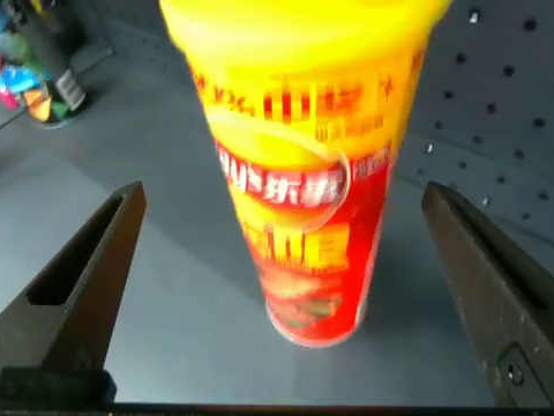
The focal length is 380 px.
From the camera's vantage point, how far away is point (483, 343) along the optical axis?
9.4 cm

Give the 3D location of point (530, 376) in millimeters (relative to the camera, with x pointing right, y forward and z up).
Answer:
(48, 76, -32)

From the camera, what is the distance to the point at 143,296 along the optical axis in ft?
0.89

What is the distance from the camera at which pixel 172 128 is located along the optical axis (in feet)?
1.24

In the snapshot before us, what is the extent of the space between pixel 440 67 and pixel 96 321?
0.23 metres

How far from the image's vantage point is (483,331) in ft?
0.31

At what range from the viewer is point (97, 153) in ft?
1.20

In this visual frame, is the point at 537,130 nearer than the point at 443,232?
No

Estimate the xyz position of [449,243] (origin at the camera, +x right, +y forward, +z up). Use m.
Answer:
(0.049, 0.112, -0.010)

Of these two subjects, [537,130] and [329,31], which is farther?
[537,130]

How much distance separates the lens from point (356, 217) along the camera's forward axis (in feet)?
0.42

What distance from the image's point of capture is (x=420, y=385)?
226 millimetres

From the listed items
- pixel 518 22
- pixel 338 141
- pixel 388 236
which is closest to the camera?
pixel 338 141

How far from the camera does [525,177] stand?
0.829 ft

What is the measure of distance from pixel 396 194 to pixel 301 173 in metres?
0.22

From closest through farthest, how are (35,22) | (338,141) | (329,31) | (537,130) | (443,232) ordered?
(329,31) < (338,141) < (443,232) < (537,130) < (35,22)

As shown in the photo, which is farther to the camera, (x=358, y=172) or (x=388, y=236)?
(x=388, y=236)

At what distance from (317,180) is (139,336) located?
0.20m

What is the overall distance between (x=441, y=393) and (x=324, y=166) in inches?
7.31

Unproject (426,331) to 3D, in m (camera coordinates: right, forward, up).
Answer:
(0.093, 0.244, -0.077)

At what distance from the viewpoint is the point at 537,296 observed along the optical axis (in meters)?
0.08

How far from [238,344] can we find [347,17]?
0.710 ft

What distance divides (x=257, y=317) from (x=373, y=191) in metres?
0.16
